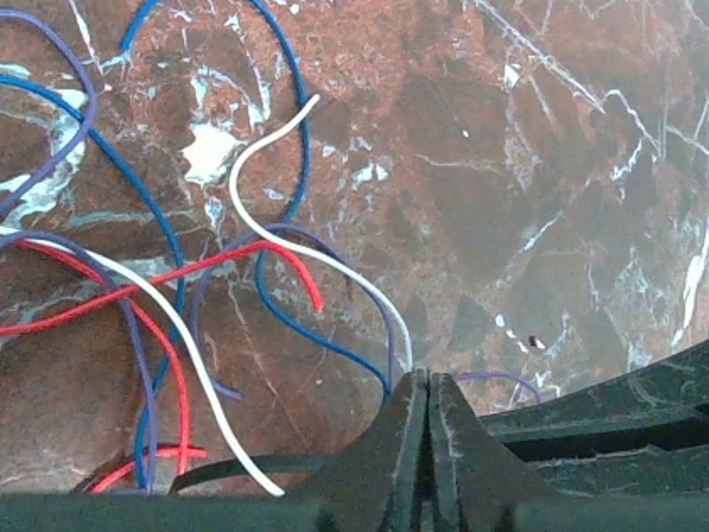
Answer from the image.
- the spot at pixel (561, 93) range from camera: 34 cm
- distance camera to the spot at pixel (250, 443): 20 cm
- depth reading for the spot at pixel (622, 235): 37 cm
- depth reading for the spot at pixel (348, 233): 24 cm
- d(the spot at pixel (561, 93), the spot at pixel (416, 247)): 15 cm
- the spot at pixel (194, 95) z-depth: 20 cm
- the spot at pixel (213, 314) z-depth: 20 cm
